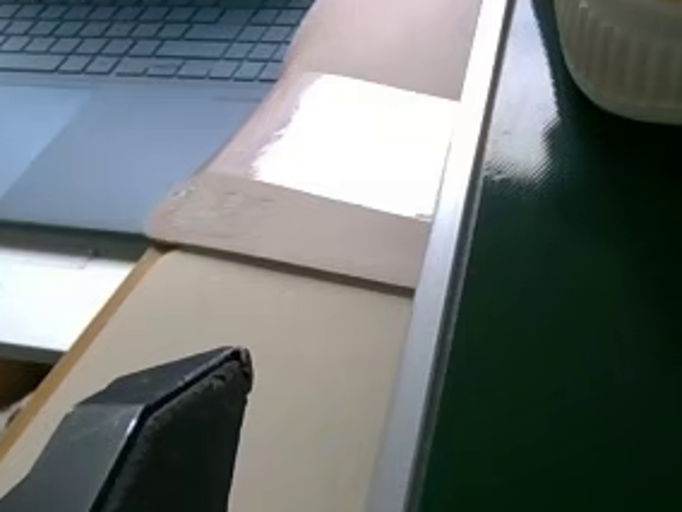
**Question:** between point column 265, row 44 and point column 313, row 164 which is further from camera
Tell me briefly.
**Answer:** Point column 265, row 44 is more distant.

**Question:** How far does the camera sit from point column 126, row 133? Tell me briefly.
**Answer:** Maybe 17.3 inches.

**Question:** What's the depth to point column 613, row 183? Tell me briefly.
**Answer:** I'd estimate 6.6 inches.

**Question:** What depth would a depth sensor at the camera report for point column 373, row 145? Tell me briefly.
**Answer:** It's roughly 10.9 inches from the lens.

